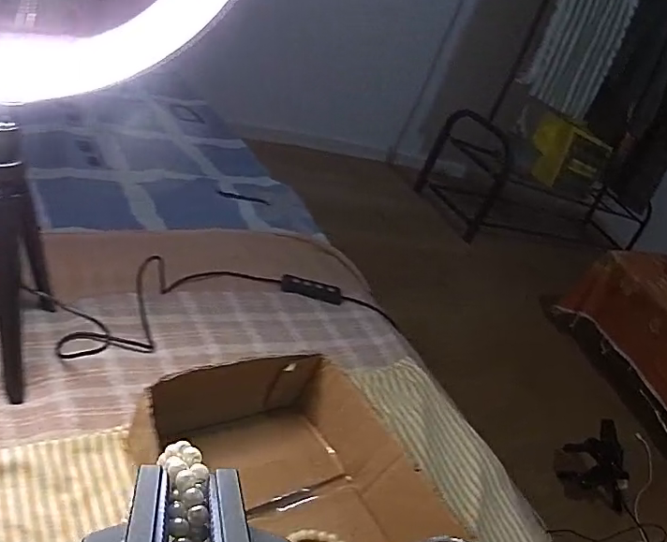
Operator: Please compute the straight-line distance between the surface at [39, 83] and the surface at [391, 190].
(1) 10.8ft
(2) 6.0ft
Robot: (2)
Operator: Please compute the straight-line distance between the surface at [544, 350] and the surface at [327, 65].
(1) 3.8ft
(2) 1.8ft
Robot: (1)
Operator: Please compute the straight-line distance between the surface at [450, 126] and the surface at [578, 313].
(1) 2.6ft
(2) 4.3ft
(3) 1.6ft
(4) 0.9ft
Robot: (1)
Operator: How far does the surface at [327, 65] lie from the point of view of this shot?
(1) 4.1ft
(2) 6.4ft
Robot: (2)
Operator: please estimate depth for the surface at [435, 519]
(1) 1.3ft
(2) 2.2ft
Robot: (1)
Operator: What depth does the camera see the surface at [39, 83] at?
(1) 1.0ft
(2) 1.8ft
(3) 0.3ft
(4) 0.5ft
Robot: (1)
Operator: how much further is the surface at [450, 126] than the surface at [578, 313] from the cam
(1) 1.0ft
(2) 3.6ft
(3) 1.9ft
Robot: (1)
Operator: What's the distance to the surface at [544, 350] from the camera position?
(1) 16.2ft
(2) 9.2ft
(3) 5.2ft
Robot: (3)
